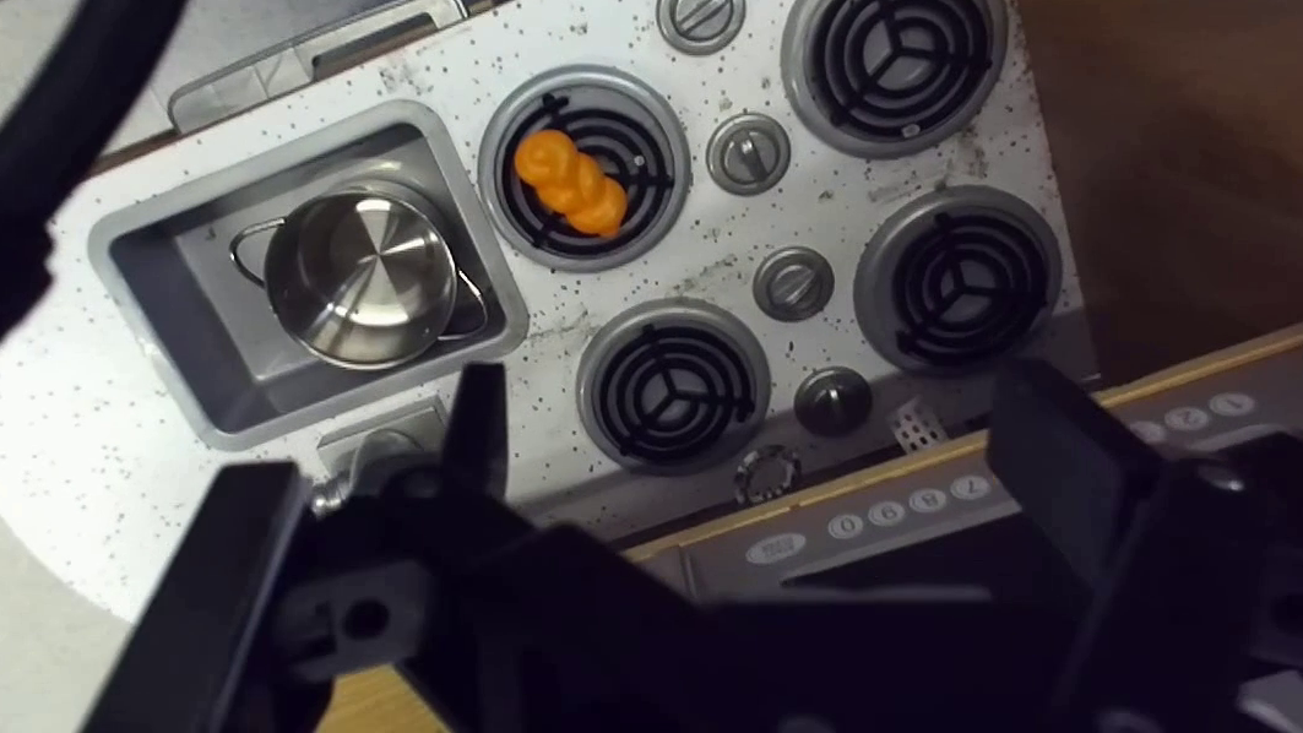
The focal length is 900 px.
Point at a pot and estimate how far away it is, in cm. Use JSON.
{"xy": [363, 281], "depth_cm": 62.4}
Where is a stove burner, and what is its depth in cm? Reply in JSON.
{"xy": [902, 56], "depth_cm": 52.9}
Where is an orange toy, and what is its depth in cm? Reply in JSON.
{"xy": [581, 195], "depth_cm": 53.2}
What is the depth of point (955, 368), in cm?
60.6
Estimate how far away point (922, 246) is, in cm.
57.9
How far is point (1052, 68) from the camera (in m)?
0.518
